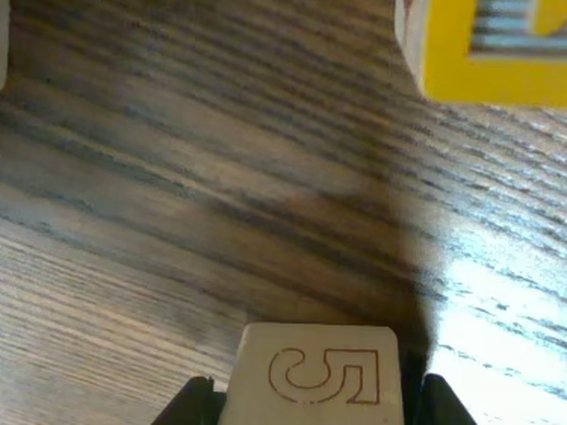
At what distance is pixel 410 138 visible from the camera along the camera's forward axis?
7.7 centimetres

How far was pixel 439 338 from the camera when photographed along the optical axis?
9.5 cm

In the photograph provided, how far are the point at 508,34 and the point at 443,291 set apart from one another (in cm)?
5.8

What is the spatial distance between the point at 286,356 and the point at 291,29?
0.179 feet

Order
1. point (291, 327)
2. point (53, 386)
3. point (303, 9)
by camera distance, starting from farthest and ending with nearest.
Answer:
point (53, 386) → point (291, 327) → point (303, 9)

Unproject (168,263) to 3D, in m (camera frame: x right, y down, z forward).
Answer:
(-0.022, 0.010, 0.095)

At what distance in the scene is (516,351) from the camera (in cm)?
9.4

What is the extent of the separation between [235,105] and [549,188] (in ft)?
0.170

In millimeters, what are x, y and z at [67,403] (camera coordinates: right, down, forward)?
(-53, 47, 120)

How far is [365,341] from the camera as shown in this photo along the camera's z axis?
0.090 meters

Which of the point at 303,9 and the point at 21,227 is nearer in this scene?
the point at 303,9

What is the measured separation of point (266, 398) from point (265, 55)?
55 millimetres

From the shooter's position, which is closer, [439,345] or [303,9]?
[303,9]

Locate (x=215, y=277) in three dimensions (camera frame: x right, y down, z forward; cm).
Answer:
(-1.3, 1.3, 9.5)

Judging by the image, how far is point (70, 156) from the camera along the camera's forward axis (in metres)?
0.086

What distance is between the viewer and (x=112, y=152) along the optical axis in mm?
85

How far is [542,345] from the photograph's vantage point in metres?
0.092

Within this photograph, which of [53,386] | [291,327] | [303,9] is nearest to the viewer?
[303,9]

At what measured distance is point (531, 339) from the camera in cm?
9.2

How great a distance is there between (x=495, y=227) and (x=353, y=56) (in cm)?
3.7

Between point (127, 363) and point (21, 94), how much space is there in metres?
0.062

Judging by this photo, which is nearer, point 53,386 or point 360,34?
point 360,34

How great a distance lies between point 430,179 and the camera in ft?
0.262
